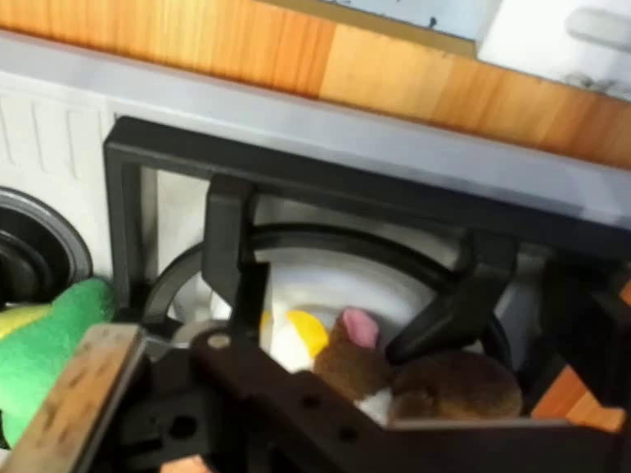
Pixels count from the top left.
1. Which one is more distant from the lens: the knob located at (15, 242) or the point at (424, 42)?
the knob located at (15, 242)
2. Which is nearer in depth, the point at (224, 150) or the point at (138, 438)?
the point at (138, 438)
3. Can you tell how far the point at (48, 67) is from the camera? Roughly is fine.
15 cm
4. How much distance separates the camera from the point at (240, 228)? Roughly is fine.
15 cm
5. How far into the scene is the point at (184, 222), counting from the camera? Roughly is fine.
18 cm
